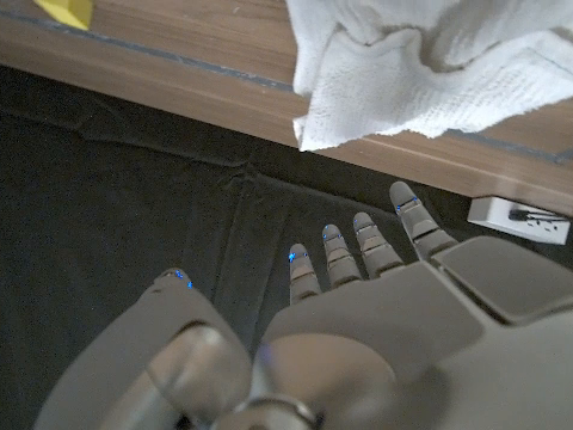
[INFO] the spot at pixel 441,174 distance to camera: 19.0 inches.
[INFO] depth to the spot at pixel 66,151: 26.0 inches.
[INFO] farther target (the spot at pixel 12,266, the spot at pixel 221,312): The spot at pixel 12,266.
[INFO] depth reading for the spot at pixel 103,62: 16.9 inches.
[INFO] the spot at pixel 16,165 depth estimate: 27.1 inches.
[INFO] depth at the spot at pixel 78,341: 25.6 inches.
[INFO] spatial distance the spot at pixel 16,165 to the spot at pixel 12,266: 8.6 inches.
